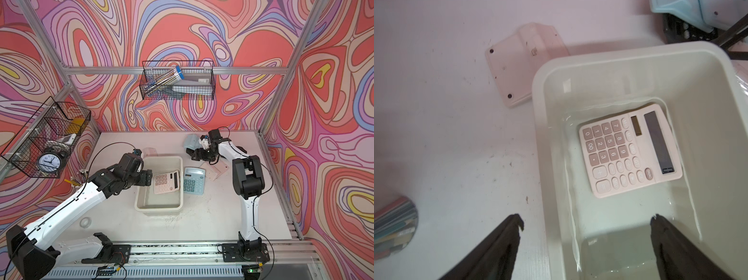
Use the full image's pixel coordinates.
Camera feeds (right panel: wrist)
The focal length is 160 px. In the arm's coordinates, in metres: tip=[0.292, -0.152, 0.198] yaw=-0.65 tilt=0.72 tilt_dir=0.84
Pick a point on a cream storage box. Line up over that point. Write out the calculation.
Cream storage box: pixel (627, 52)
Spot straight below the gripper: (576, 193)
Error right in the picture: about 0.047 m
Error up in the picture: about 0.146 m
Picture right, in the arm's axes = (cos(yaw), sin(yaw)) = (cos(-0.65), sin(-0.65)) = (0.796, -0.605)
Picture up, in the arm's axes = (-sin(yaw), cos(yaw)) = (0.605, 0.796)
Move = error right * picture right + error up * picture up = 0.047 * (0.796, -0.605) + 0.146 * (0.605, 0.796) = (0.126, 0.088) m
Goal = tip + move = (0.292, -0.152) + (0.126, 0.088) = (0.418, -0.064) m
Distance to move = sqrt(0.126^2 + 0.088^2) = 0.154 m
Lined up before moving (within 0.02 m)? 0.154 >= 0.02, so no
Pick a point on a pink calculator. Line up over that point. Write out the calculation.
Pink calculator: pixel (629, 150)
Spot straight below the gripper: (576, 193)
Error right in the picture: about 0.085 m
Error up in the picture: about 0.066 m
Picture right, in the arm's axes = (cos(yaw), sin(yaw)) = (cos(-0.65), sin(-0.65)) = (0.796, -0.605)
Picture up, in the arm's axes = (-sin(yaw), cos(yaw)) = (0.605, 0.796)
Move = error right * picture right + error up * picture up = 0.085 * (0.796, -0.605) + 0.066 * (0.605, 0.796) = (0.108, 0.001) m
Goal = tip + move = (0.292, -0.152) + (0.108, 0.001) = (0.400, -0.151) m
Distance to move = sqrt(0.108^2 + 0.001^2) = 0.108 m
Lined up before moving (within 0.02 m)? 0.108 >= 0.02, so no
